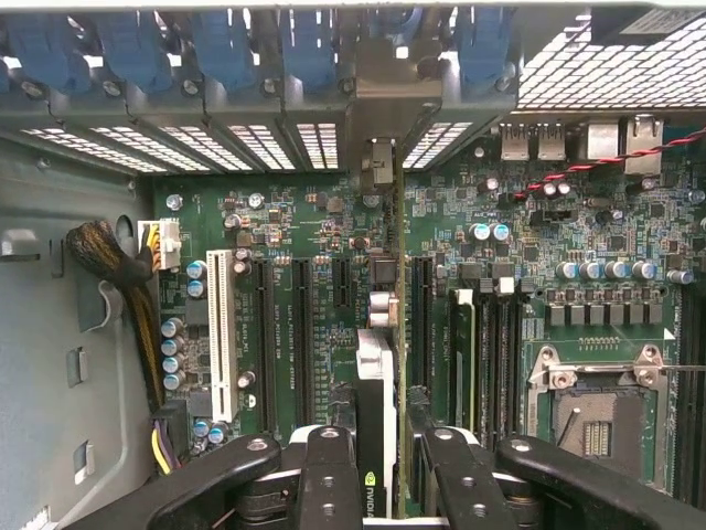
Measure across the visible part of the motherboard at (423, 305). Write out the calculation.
Physical size ≈ 27.6 cm
Edges: (159, 293), (680, 318)
Apparent size = sqrt((680 - 159)^2 + (318 - 293)^2) = 522 px
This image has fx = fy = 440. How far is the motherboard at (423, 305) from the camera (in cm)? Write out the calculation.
Distance from the camera = focal length * physical size / apparent size = 440 * 27.6 / 522 = 23.3 cm
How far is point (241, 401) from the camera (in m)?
0.228
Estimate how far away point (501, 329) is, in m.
0.226
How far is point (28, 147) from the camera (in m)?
0.142
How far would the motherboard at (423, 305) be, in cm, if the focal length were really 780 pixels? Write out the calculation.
Distance from the camera = focal length * physical size / apparent size = 780 * 27.6 / 522 = 41.2 cm
